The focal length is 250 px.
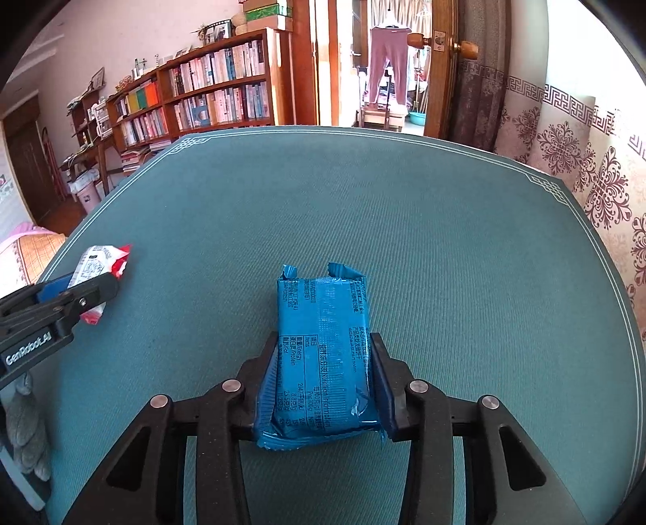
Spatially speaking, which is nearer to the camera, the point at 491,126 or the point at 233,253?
the point at 233,253

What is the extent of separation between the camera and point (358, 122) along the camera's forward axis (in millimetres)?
2779

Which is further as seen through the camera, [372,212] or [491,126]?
[491,126]

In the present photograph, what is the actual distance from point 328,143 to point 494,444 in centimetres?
34.8

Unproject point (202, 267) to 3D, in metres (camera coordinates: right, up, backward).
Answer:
(-0.089, 0.005, -0.170)

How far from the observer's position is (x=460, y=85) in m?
0.57

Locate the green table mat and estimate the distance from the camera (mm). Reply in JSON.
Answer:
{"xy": [404, 202], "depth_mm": 210}

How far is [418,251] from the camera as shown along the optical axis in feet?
0.56

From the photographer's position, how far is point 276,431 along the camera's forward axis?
0.268ft

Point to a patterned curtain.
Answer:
(586, 162)

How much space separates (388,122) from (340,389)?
3268 millimetres

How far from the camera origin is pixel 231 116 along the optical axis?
1.13m

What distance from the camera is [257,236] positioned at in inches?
7.38

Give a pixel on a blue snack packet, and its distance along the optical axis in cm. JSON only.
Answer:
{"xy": [323, 343], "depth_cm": 10.2}

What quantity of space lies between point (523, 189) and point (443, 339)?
274 mm

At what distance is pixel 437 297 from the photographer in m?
0.14

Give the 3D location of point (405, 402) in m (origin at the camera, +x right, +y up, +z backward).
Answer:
(0.027, -0.041, -0.069)

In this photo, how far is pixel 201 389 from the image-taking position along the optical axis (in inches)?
4.45

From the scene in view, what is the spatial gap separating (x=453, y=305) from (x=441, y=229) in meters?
0.07
